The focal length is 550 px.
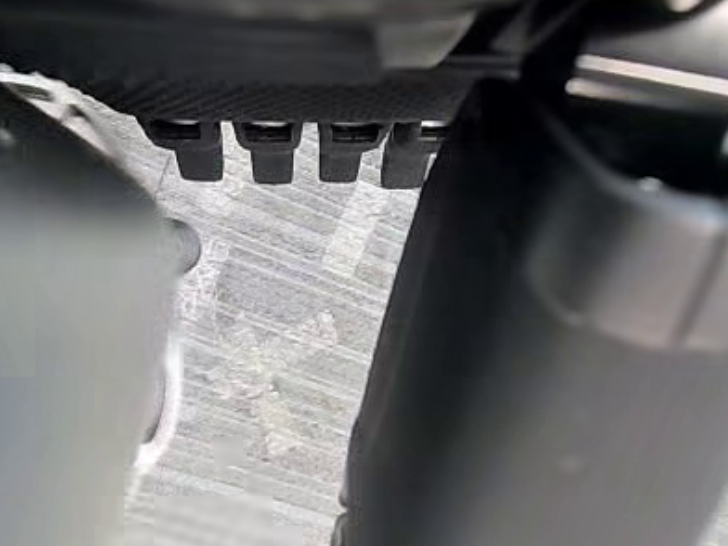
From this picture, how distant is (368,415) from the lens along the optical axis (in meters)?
0.078

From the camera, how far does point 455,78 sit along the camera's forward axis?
0.062m

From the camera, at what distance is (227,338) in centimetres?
64.5

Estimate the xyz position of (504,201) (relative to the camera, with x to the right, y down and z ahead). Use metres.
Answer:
(0.013, -0.007, 0.055)

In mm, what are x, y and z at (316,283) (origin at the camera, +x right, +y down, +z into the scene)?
(-57, 12, 665)

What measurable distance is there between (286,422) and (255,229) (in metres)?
0.246

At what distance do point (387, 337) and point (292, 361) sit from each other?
61.5 centimetres

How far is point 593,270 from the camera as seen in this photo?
4.9 centimetres

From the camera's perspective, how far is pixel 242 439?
26.52 inches

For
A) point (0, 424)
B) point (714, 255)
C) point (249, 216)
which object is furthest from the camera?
point (249, 216)

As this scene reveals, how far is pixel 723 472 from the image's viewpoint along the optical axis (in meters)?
0.060

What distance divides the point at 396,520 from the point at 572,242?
0.041m

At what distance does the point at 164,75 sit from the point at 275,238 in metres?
0.581

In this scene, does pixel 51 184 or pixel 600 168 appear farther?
pixel 51 184

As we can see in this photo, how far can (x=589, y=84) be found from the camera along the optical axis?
51 mm

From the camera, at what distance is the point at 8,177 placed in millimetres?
74

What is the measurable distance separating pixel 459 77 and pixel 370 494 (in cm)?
5.3

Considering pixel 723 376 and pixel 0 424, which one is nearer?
pixel 723 376

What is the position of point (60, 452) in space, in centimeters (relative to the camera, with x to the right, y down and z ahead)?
(-5.1, 3.0, 8.9)

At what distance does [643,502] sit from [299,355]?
63.1 cm

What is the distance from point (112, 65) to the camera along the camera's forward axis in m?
0.061

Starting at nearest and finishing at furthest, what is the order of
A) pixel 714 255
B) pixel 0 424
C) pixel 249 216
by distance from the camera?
pixel 714 255
pixel 0 424
pixel 249 216
